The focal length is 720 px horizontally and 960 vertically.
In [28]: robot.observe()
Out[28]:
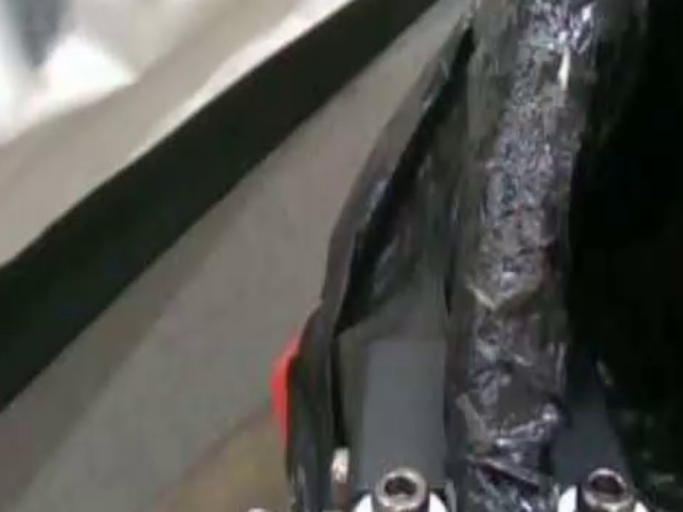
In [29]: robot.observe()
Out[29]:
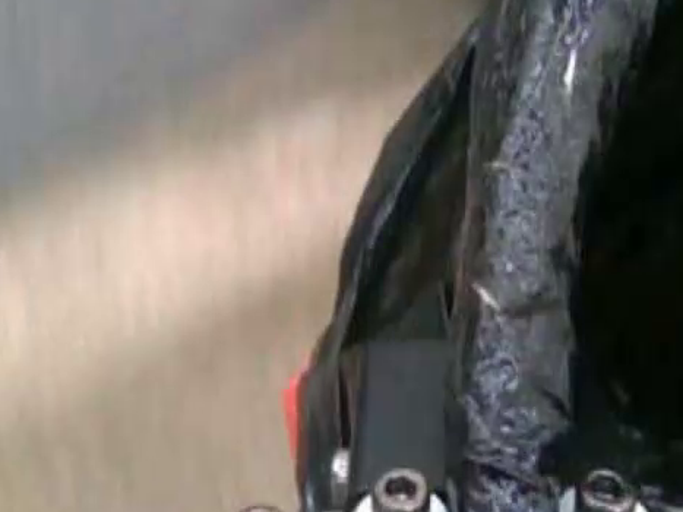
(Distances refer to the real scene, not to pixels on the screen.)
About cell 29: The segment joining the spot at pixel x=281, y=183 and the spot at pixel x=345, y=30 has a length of 189mm.
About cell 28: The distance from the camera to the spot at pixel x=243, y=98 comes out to 412mm.
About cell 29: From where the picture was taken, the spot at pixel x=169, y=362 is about 457mm away.
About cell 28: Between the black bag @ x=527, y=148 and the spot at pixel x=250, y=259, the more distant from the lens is the spot at pixel x=250, y=259.
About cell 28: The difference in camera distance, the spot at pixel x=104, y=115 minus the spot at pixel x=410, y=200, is 122mm.
